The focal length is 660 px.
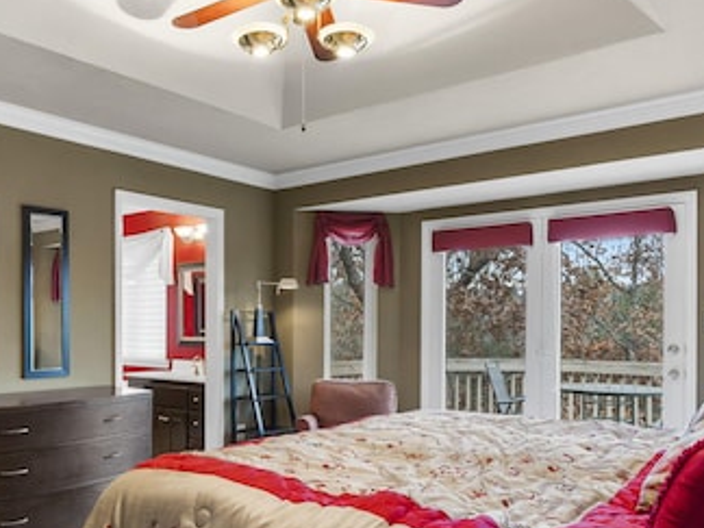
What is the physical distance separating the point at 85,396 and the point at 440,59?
259cm

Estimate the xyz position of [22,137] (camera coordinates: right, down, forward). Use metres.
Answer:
(-1.92, -0.72, 3.80)

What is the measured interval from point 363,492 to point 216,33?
254 cm

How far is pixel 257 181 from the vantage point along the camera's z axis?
5.35 m

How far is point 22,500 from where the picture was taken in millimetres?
3085

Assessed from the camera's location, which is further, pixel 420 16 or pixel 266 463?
pixel 420 16

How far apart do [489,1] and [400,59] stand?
61 centimetres

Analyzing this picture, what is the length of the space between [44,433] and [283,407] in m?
2.42

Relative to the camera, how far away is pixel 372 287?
18.5ft

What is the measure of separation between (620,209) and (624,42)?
1826mm

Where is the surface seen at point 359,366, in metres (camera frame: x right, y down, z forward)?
(0.05, 0.88, 5.52)

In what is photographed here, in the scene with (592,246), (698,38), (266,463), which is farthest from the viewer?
(592,246)

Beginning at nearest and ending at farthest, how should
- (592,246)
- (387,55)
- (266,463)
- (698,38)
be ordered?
(266,463) < (698,38) < (387,55) < (592,246)

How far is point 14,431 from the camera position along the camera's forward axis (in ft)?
10.1

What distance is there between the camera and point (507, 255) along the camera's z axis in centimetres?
512

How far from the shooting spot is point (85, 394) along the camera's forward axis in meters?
3.56

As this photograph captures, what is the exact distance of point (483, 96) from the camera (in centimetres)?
368

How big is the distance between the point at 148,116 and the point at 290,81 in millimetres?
856

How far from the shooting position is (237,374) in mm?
5092

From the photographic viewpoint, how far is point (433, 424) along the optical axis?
2.79 metres

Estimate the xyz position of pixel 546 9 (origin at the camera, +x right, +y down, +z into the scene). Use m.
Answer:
(0.85, -1.11, 3.08)

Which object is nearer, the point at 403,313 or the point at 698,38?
the point at 698,38

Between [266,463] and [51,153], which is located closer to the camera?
[266,463]
